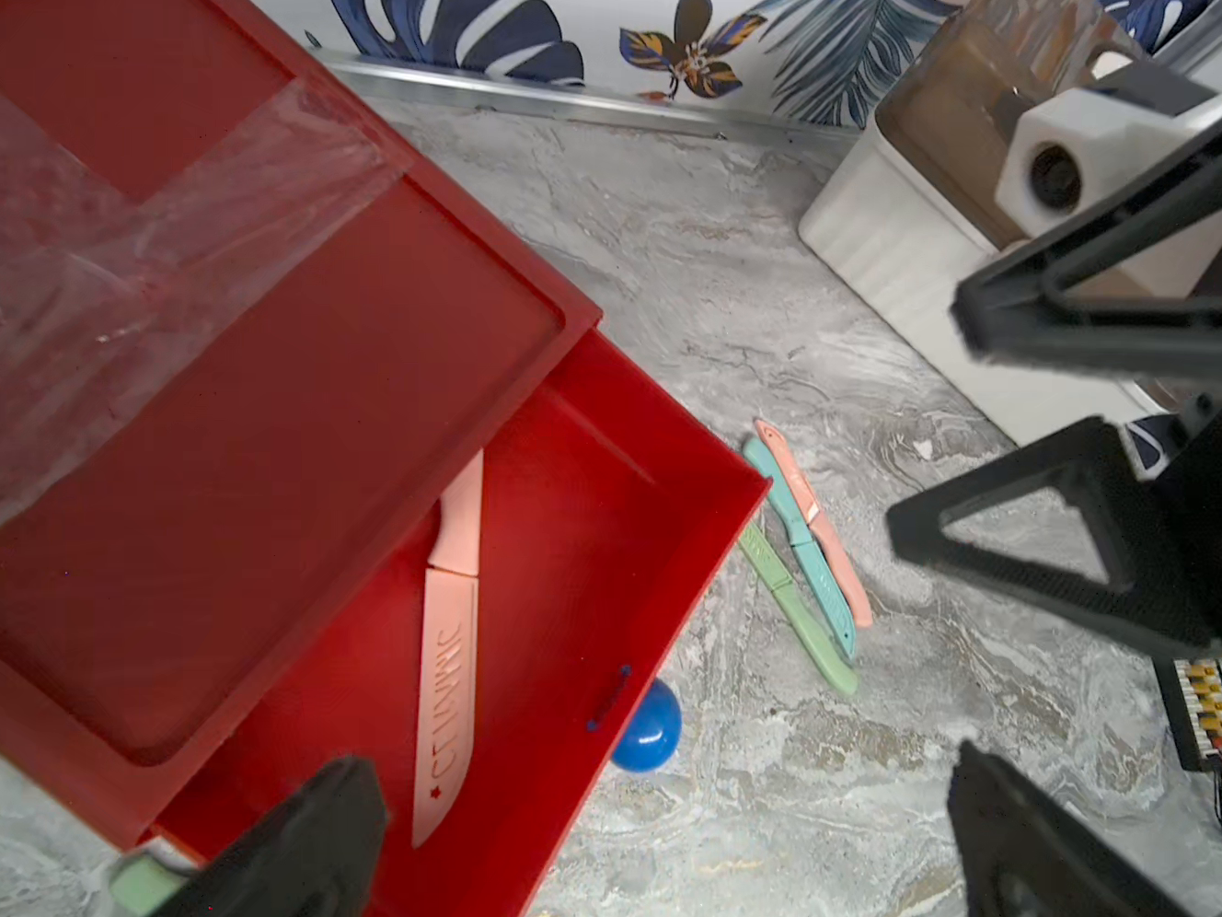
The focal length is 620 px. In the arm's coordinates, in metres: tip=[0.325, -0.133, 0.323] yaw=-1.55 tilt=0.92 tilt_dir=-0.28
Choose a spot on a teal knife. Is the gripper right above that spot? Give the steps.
Teal knife: at (815, 567)
Going straight down, the gripper lands at: (550, 759)
Gap right in the image ≈ 0.237 m
Gap up in the image ≈ 0.111 m
Image right, in the arm's axes = (cos(yaw), sin(yaw)) = (cos(-1.55), sin(-1.55)) = (0.021, -1.000)
Image up, in the arm's axes = (-sin(yaw), cos(yaw)) = (1.000, 0.021)
Move = gap right · image right + gap up · image up = 0.237 · (0.021, -1.000) + 0.111 · (1.000, 0.021) = (0.116, -0.235) m
Goal = tip + move = (0.325, -0.133) + (0.116, -0.235) = (0.441, -0.368) m
Distance to move = √(0.116² + (-0.235)²) = 0.262 m
Lined up (within 0.02 m)? 0.262 ≥ 0.02, so no
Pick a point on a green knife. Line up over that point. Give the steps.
Green knife: at (815, 632)
Going straight down, the gripper lands at: (550, 759)
Gap right in the image ≈ 0.231 m
Gap up in the image ≈ 0.065 m
Image right, in the arm's axes = (cos(yaw), sin(yaw)) = (cos(-1.55), sin(-1.55)) = (0.021, -1.000)
Image up, in the arm's axes = (-sin(yaw), cos(yaw)) = (1.000, 0.021)
Move = gap right · image right + gap up · image up = 0.231 · (0.021, -1.000) + 0.065 · (1.000, 0.021) = (0.070, -0.230) m
Goal = tip + move = (0.325, -0.133) + (0.070, -0.230) = (0.395, -0.363) m
Distance to move = √(0.070² + (-0.230)²) = 0.240 m
Lined up already (within 0.02 m)? 0.240 ≥ 0.02, so no
